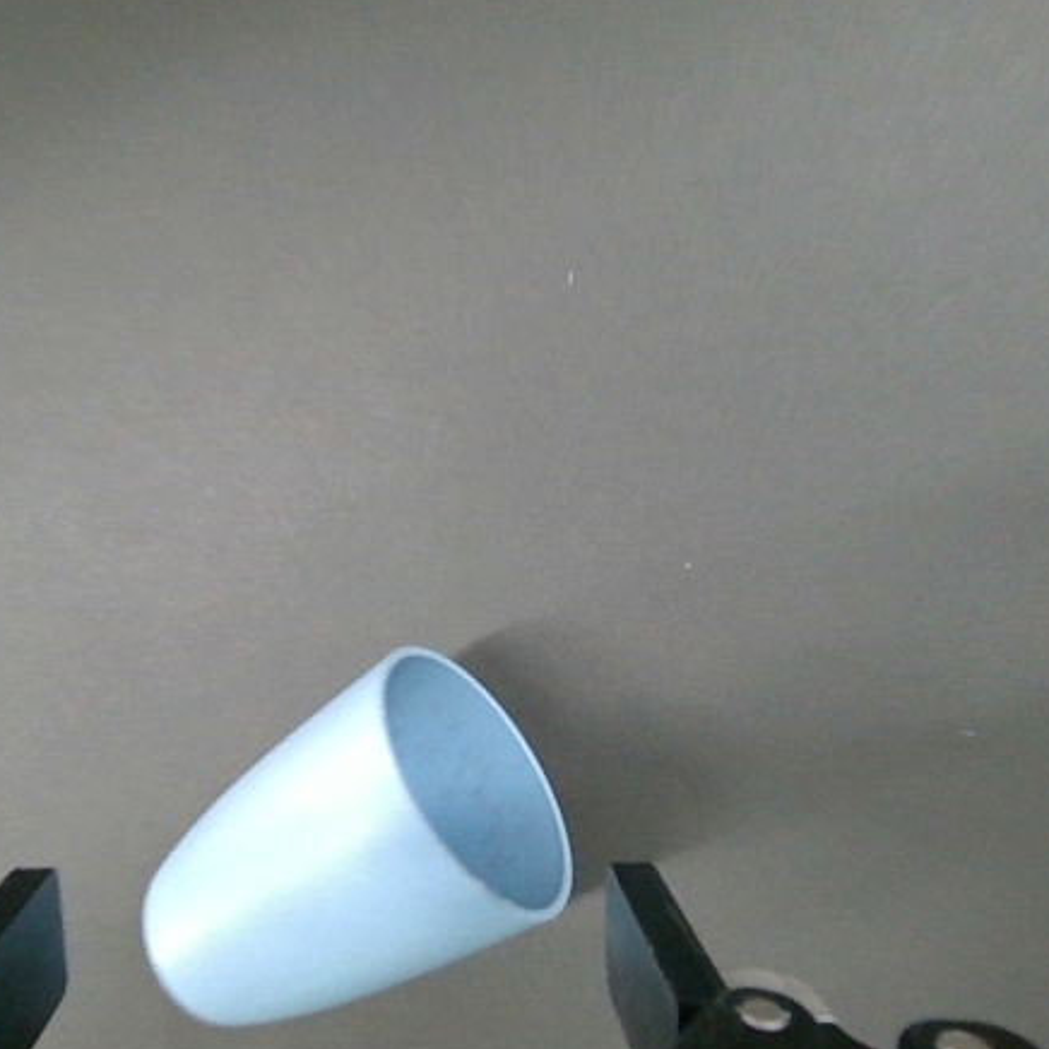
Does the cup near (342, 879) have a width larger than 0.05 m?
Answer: Yes.
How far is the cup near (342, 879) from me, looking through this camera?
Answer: 0.205 m.
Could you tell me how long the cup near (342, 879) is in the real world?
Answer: 0.111 m.
